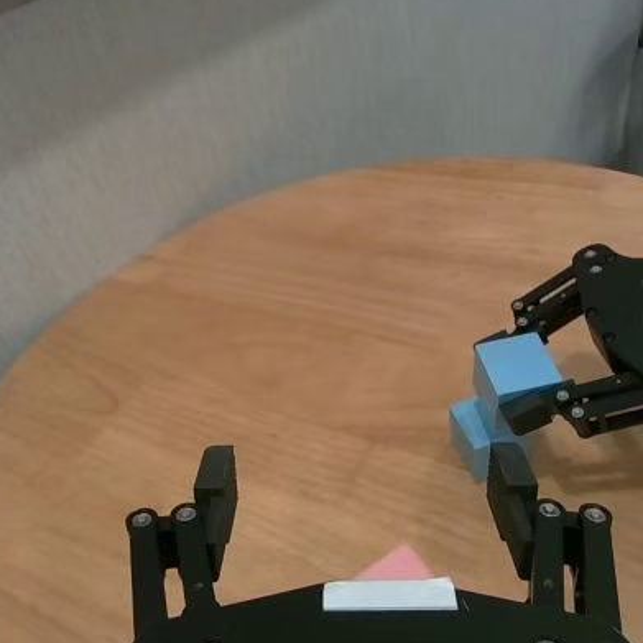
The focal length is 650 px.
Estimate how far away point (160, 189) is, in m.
0.546
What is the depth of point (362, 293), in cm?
46.1
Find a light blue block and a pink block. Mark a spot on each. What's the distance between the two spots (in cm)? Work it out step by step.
Light blue block: at (513, 365), depth: about 29.0 cm
Pink block: at (403, 566), depth: about 27.6 cm
Offset in the image plane: about 9.9 cm
Depth offset = 29.0 - 27.6 = 1.4 cm
Distance = sqrt(offset in the image plane^2 + depth offset^2) = sqrt(9.9^2 + 1.4^2) = 10.0 cm
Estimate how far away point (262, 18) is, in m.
0.566
